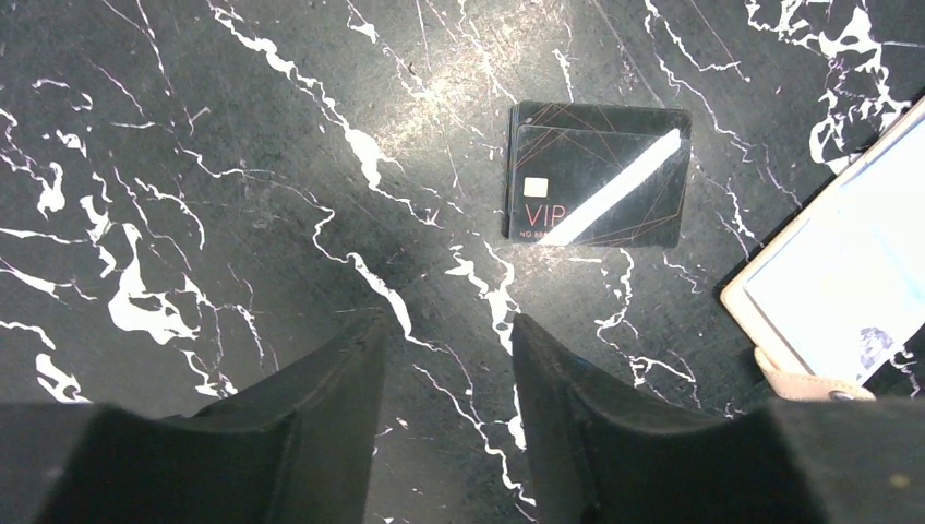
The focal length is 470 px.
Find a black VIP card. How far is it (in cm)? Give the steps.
Pixel: (597, 175)
Edge pixels: (505, 171), (686, 180)
Span in the image = √((686 - 505)² + (180 - 171)²) = 181 px
Physical span ≈ 8.8 cm
Depth = focal length × physical span / span in the image = 470 × 8.8 / 181 = 22.9 cm
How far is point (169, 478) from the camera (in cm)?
4.3
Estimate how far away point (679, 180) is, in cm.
22.6
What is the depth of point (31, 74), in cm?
19.4
